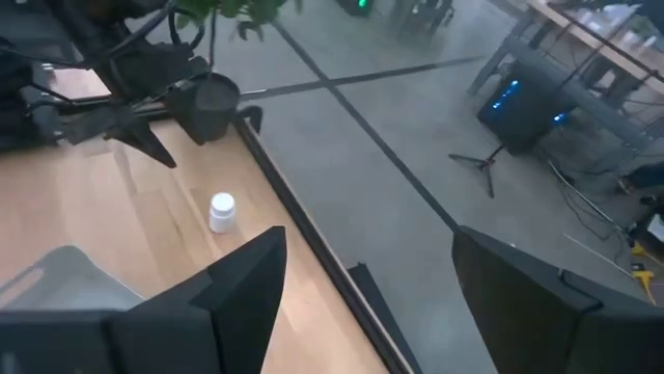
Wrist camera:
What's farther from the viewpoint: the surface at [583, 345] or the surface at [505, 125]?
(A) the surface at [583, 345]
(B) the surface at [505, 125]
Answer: B
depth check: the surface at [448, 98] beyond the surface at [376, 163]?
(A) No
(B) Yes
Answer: B
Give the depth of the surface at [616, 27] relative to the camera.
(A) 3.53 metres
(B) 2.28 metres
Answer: B
